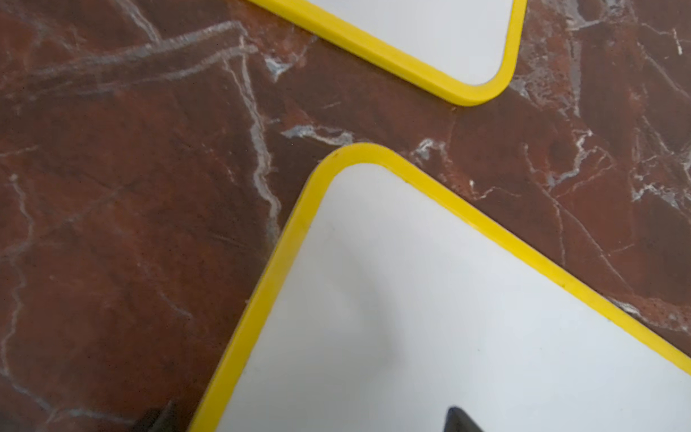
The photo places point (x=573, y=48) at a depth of 6.7 inches.
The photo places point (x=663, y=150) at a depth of 7.3 inches.
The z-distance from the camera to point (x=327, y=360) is 4.4 inches.
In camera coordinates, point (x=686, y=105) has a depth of 7.7 inches.
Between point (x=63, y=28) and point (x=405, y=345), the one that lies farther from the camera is point (x=405, y=345).
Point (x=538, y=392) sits 5.6 inches from the camera.
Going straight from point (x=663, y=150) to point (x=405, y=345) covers 6.0 inches.
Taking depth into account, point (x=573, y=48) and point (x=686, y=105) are 2.8 inches apart.
